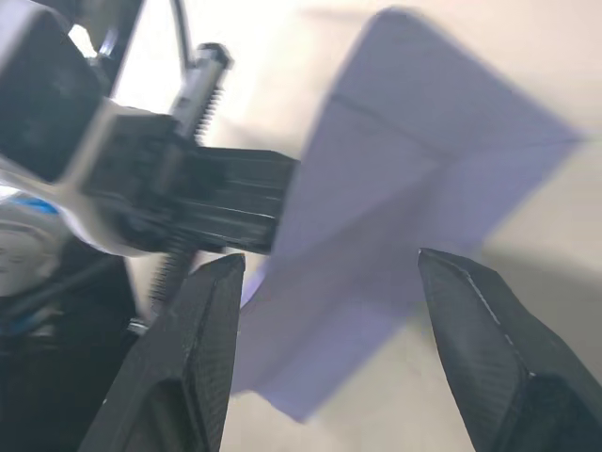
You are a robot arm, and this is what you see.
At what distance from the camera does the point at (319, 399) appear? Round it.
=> 15 centimetres, roughly.
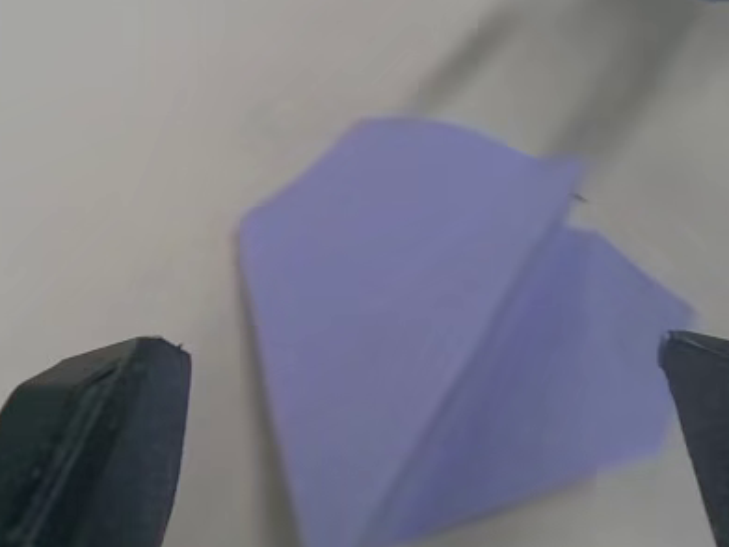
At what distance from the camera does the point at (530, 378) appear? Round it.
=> 18 centimetres, roughly.
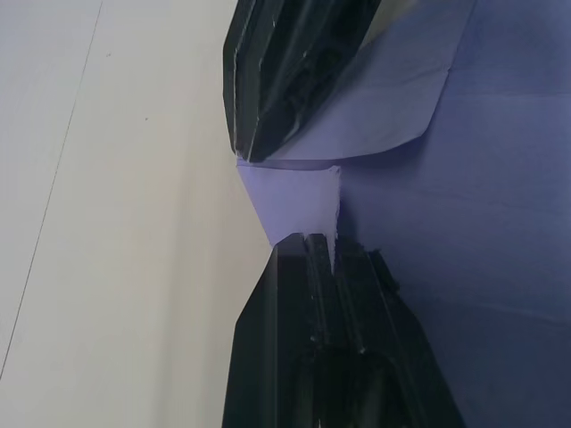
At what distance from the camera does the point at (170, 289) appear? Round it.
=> 15 centimetres, roughly.
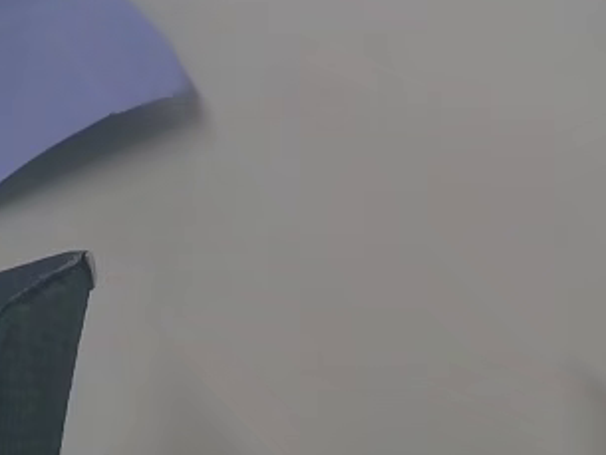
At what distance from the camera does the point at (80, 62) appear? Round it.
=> 19 centimetres, roughly.
